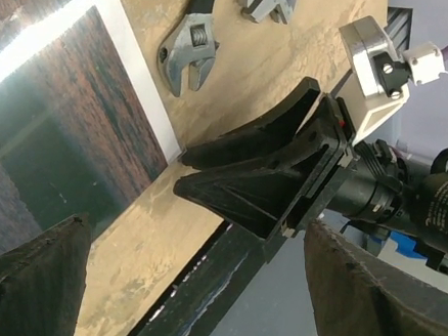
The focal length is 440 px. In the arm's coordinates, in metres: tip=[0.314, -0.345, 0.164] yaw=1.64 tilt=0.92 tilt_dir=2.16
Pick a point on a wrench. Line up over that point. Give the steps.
Wrench: pixel (186, 51)
Spot straight below the gripper: (1, 121)
Error right in the picture ≈ 0.130 m
Error up in the picture ≈ 0.017 m
Picture right, in the arm's axes = (cos(yaw), sin(yaw)) = (cos(1.64), sin(1.64)) = (-0.069, 0.998)
Picture up, in the arm's axes = (-sin(yaw), cos(yaw)) = (-0.998, -0.069)
Move = error right × picture right + error up × picture up = 0.130 × (-0.069, 0.998) + 0.017 × (-0.998, -0.069) = (-0.026, 0.129) m
New position = tip + move = (0.314, -0.345) + (-0.026, 0.129) = (0.288, -0.216) m
Length of the move = √((-0.026)² + 0.129²) = 0.132 m
Lined up already (within 0.02 m)? 0.132 ≥ 0.02, so no
